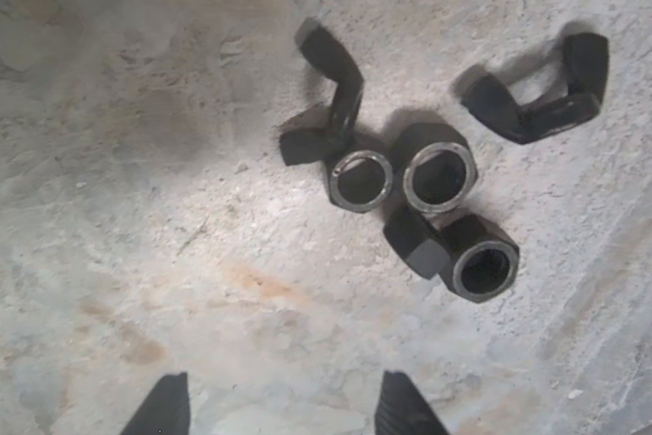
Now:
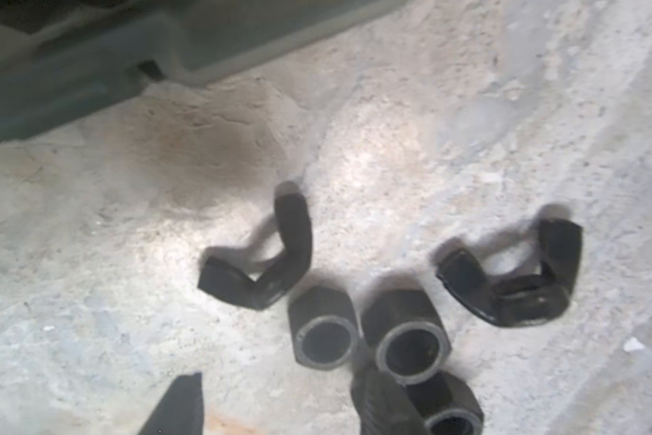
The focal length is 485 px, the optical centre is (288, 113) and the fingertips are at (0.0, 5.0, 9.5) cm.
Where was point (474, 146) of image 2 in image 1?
out of view
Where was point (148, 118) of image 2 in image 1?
out of view
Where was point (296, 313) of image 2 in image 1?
[328, 153]
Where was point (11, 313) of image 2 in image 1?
[43, 170]
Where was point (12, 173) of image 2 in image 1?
[32, 15]
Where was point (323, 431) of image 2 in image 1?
[359, 285]
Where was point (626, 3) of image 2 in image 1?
out of view
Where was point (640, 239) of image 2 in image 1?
out of view
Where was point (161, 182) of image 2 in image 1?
[179, 17]
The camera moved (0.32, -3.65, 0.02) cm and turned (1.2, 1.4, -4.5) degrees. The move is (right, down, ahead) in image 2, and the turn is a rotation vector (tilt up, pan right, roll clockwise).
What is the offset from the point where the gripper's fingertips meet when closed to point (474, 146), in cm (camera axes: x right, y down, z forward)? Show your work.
In image 1: out of view, so can't triangulate
Depth by eye ≈ 12.1 cm
Right of the camera = (x - centre x) × depth / focal length = (474 - 288) × 12.1 / 485 = 4.6 cm
Down from the camera = (y - centre y) × depth / focal length = (146 - 113) × 12.1 / 485 = 0.8 cm
Offset = (right, down, depth) - fingertips = (4.6, 0.8, 12.1) - (0.0, 5.0, 9.5) = (4.6, -4.2, 2.6) cm
Between the fingers? no
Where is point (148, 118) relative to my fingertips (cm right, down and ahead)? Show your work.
In image 1: out of view, so can't triangulate
Depth by eye ≈ 11.0 cm
Right of the camera = (x - centre x) × depth / focal length = (148 - 288) × 11.0 / 485 = -3.2 cm
Down from the camera = (y - centre y) × depth / focal length = (118 - 113) × 11.0 / 485 = 0.1 cm
Offset = (right, down, depth) - fingertips = (-3.2, 0.1, 11.0) - (0.0, 5.0, 9.5) = (-3.2, -4.9, 1.5) cm
Between the fingers? no
